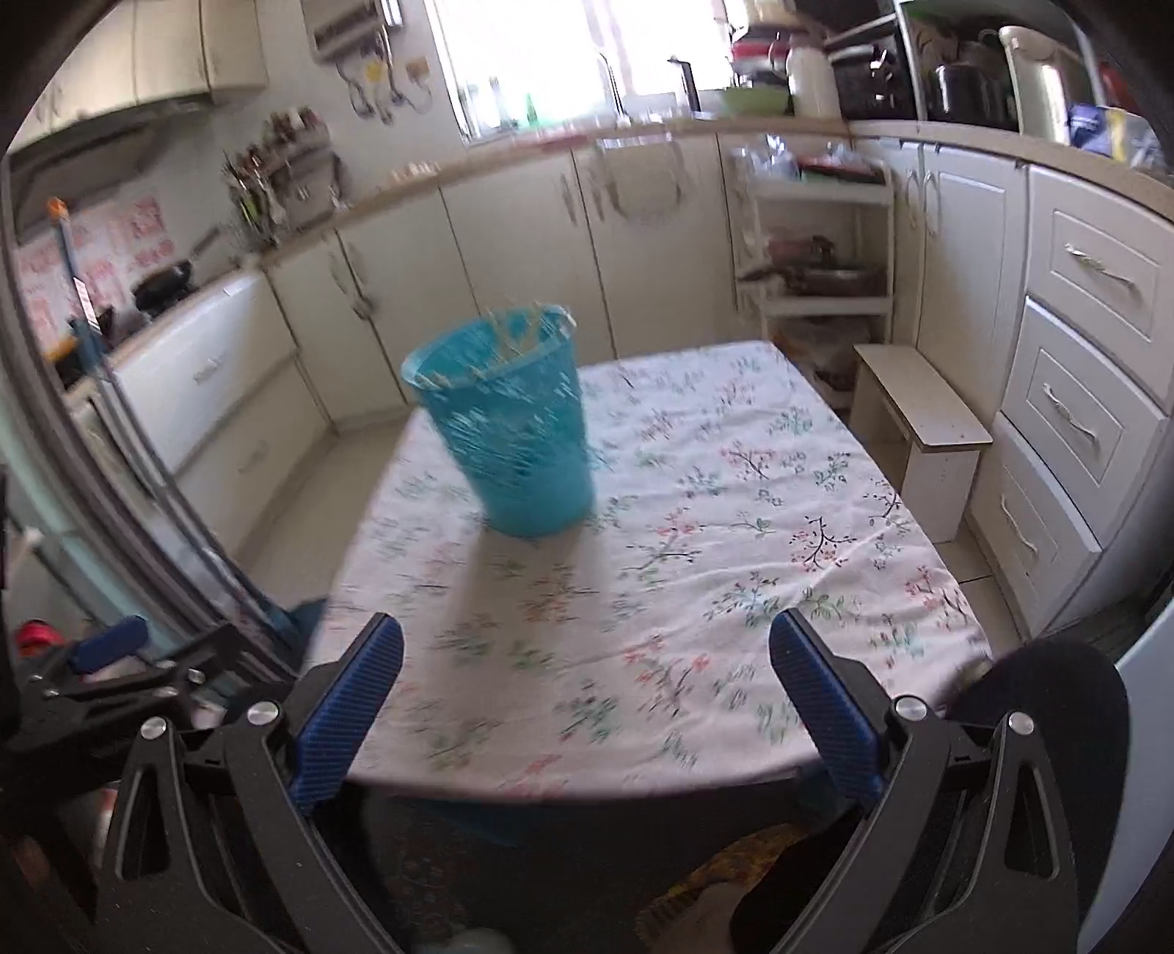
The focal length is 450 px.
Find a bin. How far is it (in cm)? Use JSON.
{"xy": [509, 422], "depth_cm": 29.5}
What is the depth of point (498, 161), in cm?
91.8
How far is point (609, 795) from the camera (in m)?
0.20
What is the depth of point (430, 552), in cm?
38.4
